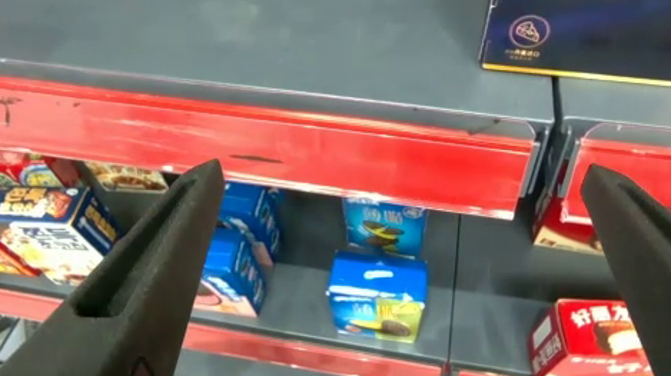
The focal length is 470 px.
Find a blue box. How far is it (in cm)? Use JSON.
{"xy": [376, 290], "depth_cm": 47.1}
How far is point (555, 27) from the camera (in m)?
0.198
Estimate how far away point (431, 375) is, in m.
0.559
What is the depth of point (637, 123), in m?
0.200
